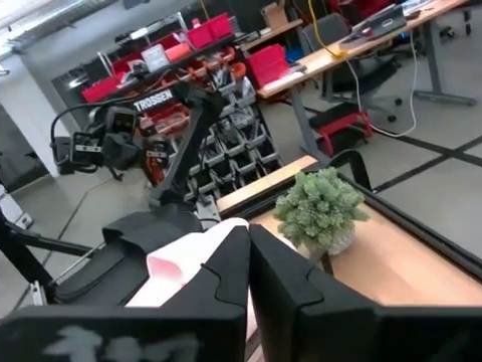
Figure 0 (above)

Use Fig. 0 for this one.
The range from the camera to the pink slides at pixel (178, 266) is 35 cm.
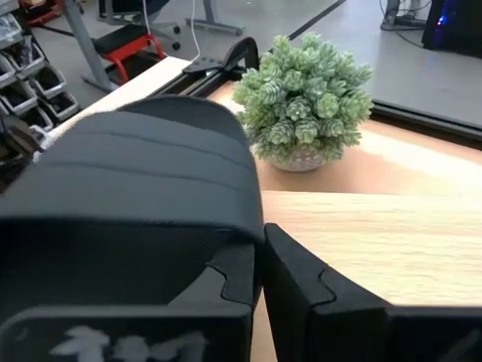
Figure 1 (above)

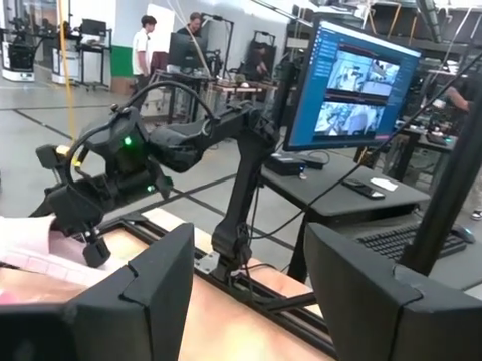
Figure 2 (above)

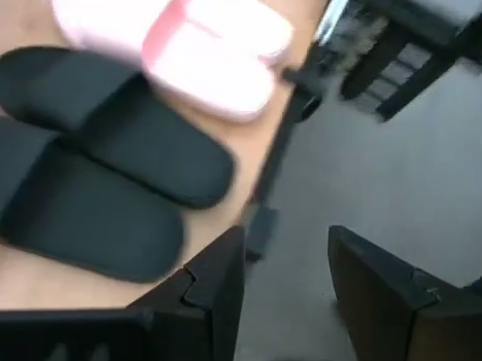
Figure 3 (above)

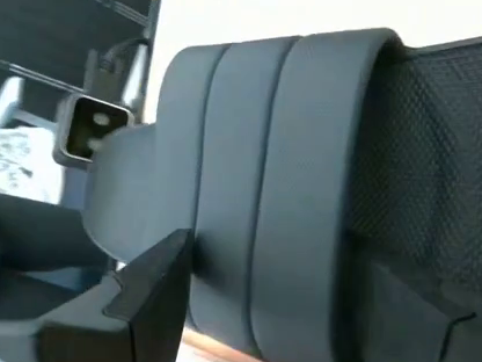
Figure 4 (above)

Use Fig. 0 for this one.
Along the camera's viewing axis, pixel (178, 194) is 72 cm out.
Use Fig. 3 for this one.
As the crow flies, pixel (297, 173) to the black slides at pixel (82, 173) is 115 cm.
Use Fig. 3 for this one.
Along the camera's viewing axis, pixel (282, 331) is 112 cm out.
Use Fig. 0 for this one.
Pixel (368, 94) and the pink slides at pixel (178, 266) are 284 cm apart.
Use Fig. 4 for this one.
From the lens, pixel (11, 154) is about 122 cm away.
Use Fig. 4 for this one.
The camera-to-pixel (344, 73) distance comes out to 8 cm.
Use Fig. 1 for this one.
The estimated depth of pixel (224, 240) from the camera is 9 cm.
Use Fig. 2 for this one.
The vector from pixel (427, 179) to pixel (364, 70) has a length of 292 cm.
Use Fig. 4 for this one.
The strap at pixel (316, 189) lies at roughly 8 cm from the camera.
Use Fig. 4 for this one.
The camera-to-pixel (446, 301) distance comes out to 6 cm.
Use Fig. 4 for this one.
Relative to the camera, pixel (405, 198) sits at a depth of 9 cm.
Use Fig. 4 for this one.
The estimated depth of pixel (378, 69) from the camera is 9 cm.
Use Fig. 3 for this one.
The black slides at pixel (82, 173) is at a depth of 29 cm.
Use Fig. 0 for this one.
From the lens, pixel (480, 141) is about 214 cm away.
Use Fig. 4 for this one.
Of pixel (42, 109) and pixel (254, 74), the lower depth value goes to pixel (254, 74).
